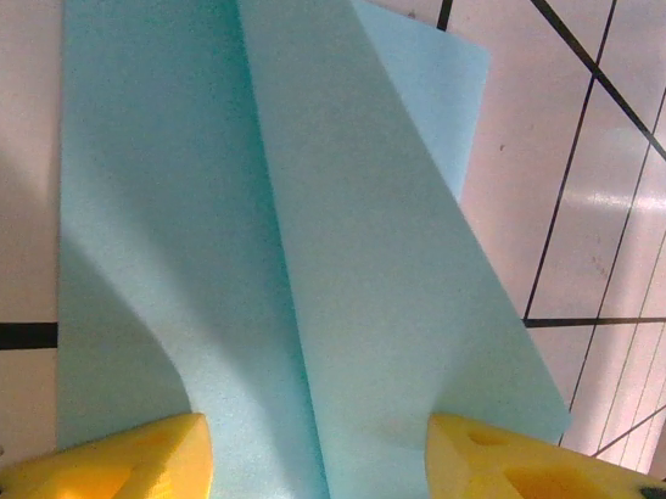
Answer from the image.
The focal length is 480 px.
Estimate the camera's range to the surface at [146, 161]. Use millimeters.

73 millimeters.

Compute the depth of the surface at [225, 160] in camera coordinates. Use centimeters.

Around 8.2 centimeters.

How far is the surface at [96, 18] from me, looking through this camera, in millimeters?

63 millimeters or so.

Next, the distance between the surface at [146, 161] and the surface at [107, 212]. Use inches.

Around 0.4 inches.

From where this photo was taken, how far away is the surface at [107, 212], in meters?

About 0.070 meters from the camera.

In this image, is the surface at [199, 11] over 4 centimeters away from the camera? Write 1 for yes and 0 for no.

1

